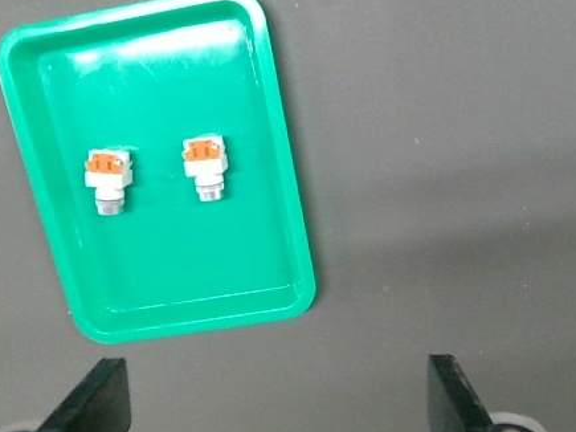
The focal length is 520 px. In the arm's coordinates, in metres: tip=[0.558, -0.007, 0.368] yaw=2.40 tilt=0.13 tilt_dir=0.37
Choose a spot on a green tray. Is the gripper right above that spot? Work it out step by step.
Green tray: at (156, 161)
Going straight down, the gripper lands at: (323, 184)
Offset right in the picture ≈ -0.172 m
Offset up in the picture ≈ 0.027 m
Picture right, in the arm's axes = (cos(yaw), sin(yaw)) = (cos(2.40), sin(2.40)) = (-0.737, 0.675)
Picture up, in the arm's axes = (-sin(yaw), cos(yaw)) = (-0.675, -0.737)
Move = offset right * picture right + offset up * picture up = -0.172 * (-0.737, 0.675) + 0.027 * (-0.675, -0.737) = (0.109, -0.136) m
New position = tip + move = (0.558, -0.007) + (0.109, -0.136) = (0.667, -0.143) m
Length of the move = sqrt(0.109^2 + (-0.136)^2) = 0.174 m
Lined up (within 0.02 m)? 0.174 >= 0.02, so no
